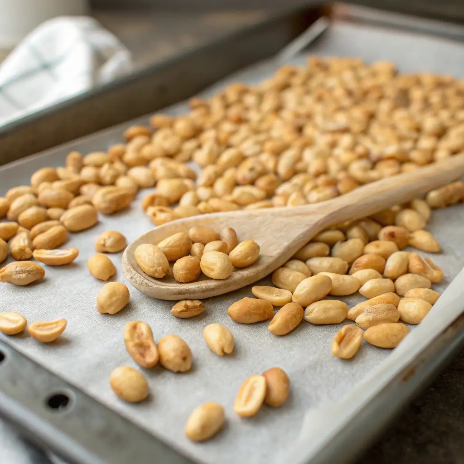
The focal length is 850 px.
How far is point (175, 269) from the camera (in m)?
0.293
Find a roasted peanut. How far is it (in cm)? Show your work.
Location: (250, 311)
Endpoints: (227, 311), (273, 309)
Apparent size = √((273 − 227)² + (311 − 309)²) = 46 px
True size ≈ 1.5 cm
Distance from the camera = focal length × true size ÷ apparent size = 850 × 1.5 ÷ 46 = 27.7 cm
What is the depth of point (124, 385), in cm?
25.3
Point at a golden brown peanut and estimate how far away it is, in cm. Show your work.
Location: (371, 302)
Endpoints: (346, 314), (397, 295)
Apparent size = √((397 − 346)² + (314 − 295)²) = 54 px
True size ≈ 1.8 cm
Distance from the camera = focal length × true size ÷ apparent size = 850 × 1.8 ÷ 54 = 28.3 cm
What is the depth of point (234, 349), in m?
0.273
